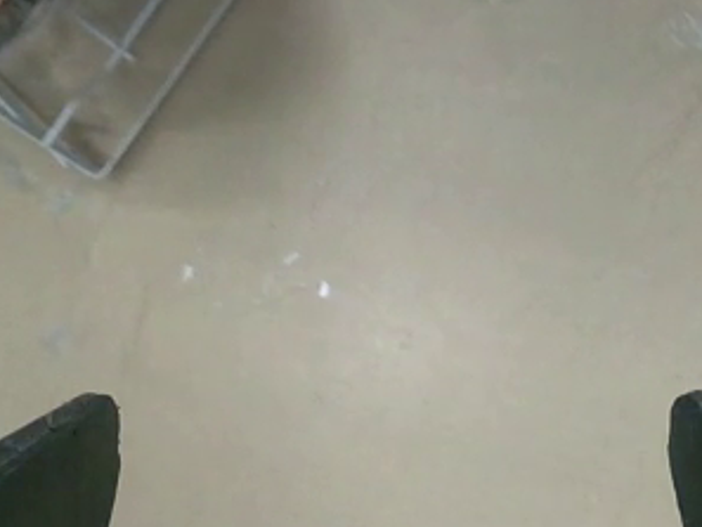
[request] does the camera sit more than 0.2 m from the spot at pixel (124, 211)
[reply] Yes.
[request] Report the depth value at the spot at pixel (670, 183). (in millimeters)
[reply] 352 mm.
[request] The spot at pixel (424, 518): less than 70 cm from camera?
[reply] Yes.
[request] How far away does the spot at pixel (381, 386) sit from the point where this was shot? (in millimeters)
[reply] 389 mm.
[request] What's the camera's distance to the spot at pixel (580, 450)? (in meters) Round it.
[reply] 0.35 m.
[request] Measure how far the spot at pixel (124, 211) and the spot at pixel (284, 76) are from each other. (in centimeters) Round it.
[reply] 10 cm.
